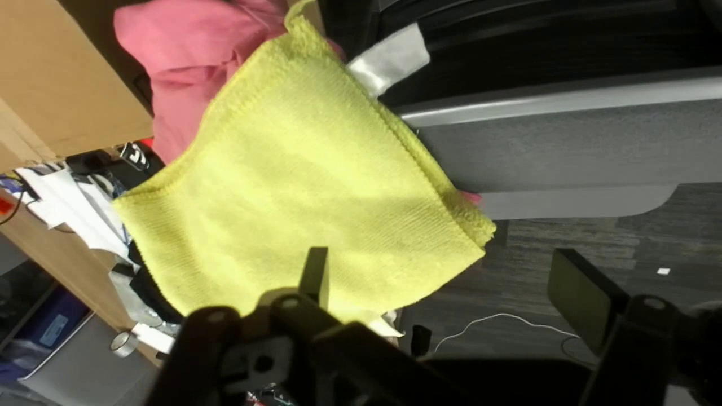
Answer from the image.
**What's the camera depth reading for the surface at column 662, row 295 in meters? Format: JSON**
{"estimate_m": 1.77}

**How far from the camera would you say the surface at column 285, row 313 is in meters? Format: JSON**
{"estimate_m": 0.11}

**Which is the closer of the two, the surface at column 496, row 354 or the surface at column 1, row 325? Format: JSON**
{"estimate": "surface at column 496, row 354"}

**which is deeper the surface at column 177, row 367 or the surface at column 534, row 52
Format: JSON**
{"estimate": "surface at column 534, row 52"}

